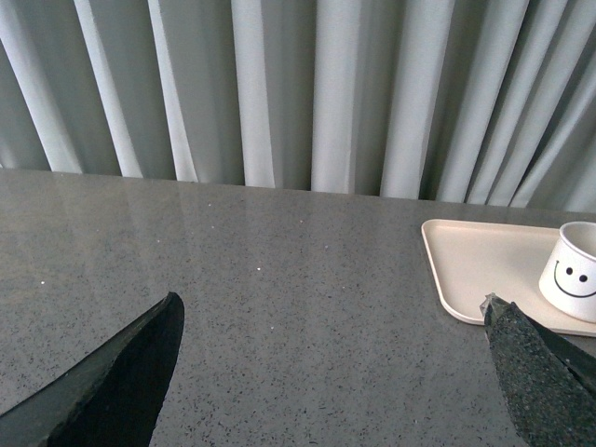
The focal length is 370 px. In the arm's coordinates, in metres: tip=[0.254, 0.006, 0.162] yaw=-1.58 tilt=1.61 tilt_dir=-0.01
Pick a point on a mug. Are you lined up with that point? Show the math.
Mug: at (568, 279)
Going straight down, the gripper lands: below the image
Error right in the image ≈ 0.301 m
Error up in the image ≈ 0.259 m
Image right, in the arm's axes = (cos(yaw), sin(yaw)) = (cos(-1.58), sin(-1.58)) = (-0.009, -1.000)
Image up, in the arm's axes = (-sin(yaw), cos(yaw)) = (1.000, -0.009)
Move = error right × image right + error up × image up = 0.301 × (-0.009, -1.000) + 0.259 × (1.000, -0.009) = (0.256, -0.303) m
Target = tip + move = (0.254, 0.006) + (0.256, -0.303) = (0.510, -0.297) m
Distance to move = √(0.256² + (-0.303)²) = 0.397 m
Lined up (within 0.02 m)? 0.397 ≥ 0.02, so no
